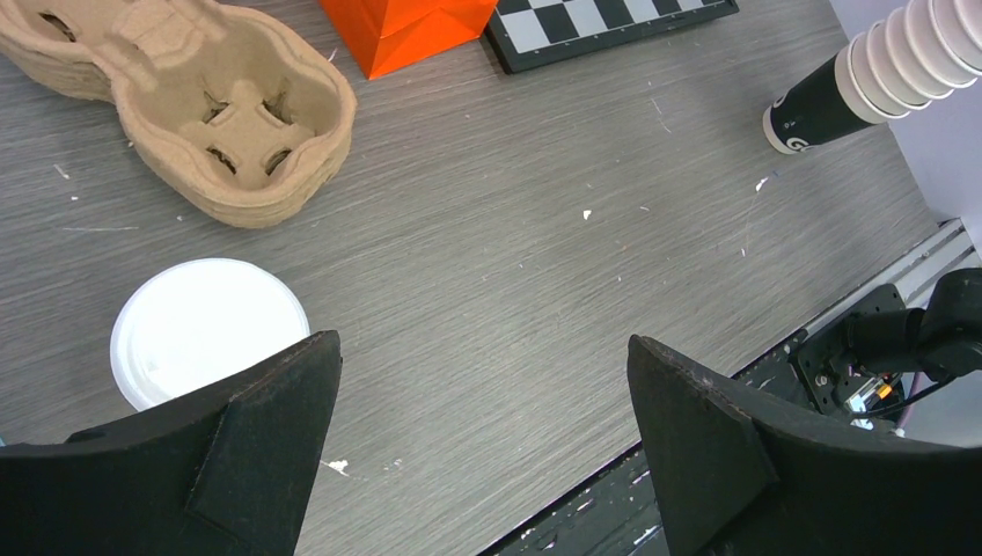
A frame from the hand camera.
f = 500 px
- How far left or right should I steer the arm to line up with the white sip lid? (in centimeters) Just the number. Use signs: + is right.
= -14.0
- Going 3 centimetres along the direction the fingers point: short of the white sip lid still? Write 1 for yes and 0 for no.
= 1
